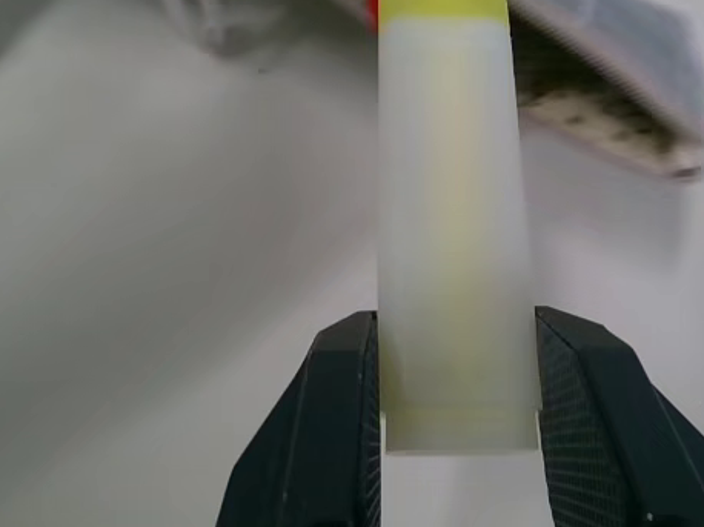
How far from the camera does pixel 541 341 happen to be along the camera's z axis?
0.09 metres

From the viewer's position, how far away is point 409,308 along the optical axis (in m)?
0.09

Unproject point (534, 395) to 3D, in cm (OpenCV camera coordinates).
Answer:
(2.6, 1.9, 8.5)

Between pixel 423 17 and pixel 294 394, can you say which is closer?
pixel 294 394

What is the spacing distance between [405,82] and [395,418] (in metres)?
0.06

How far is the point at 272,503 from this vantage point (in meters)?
0.06

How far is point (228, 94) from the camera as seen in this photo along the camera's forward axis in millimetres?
215

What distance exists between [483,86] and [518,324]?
0.04m

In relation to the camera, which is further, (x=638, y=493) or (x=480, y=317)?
(x=480, y=317)

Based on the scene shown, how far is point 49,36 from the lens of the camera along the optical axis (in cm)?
21.2

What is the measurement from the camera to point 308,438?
0.07m

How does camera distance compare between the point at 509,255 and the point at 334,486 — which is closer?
the point at 334,486

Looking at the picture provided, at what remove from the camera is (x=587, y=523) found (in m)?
0.07

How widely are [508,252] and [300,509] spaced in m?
0.05

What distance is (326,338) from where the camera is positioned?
0.08 metres

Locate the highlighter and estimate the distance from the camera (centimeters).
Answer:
[454,214], 9.3 centimeters

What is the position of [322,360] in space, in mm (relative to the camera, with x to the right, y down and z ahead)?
(-4, 12, 76)
